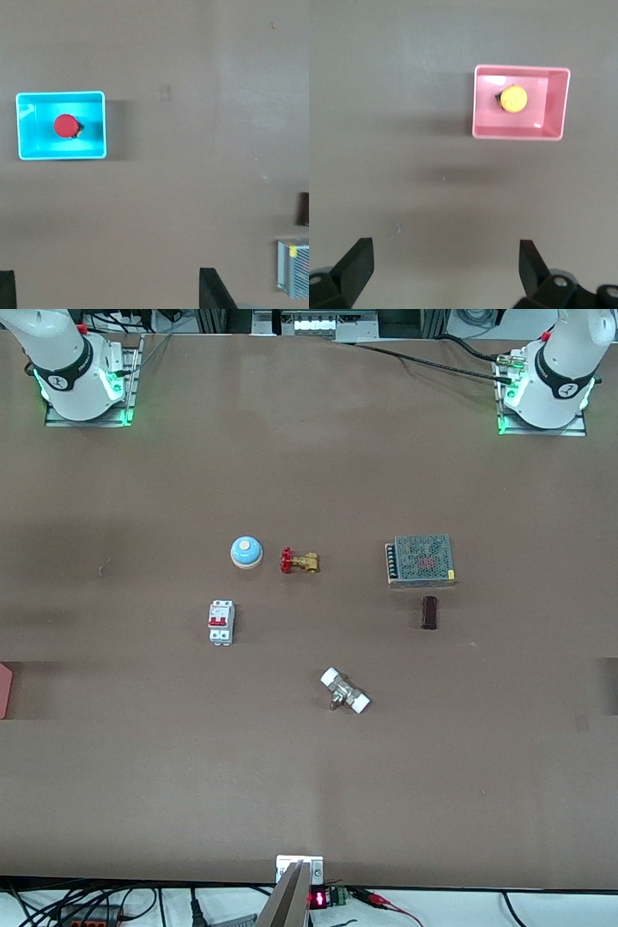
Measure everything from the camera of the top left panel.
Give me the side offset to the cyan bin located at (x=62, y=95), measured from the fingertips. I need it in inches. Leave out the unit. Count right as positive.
-4.1
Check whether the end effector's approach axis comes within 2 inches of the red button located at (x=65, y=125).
no
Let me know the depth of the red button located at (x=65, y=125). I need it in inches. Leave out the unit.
19.8
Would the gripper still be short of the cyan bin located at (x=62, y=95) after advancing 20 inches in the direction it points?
no
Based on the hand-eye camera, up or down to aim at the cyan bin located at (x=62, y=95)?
up
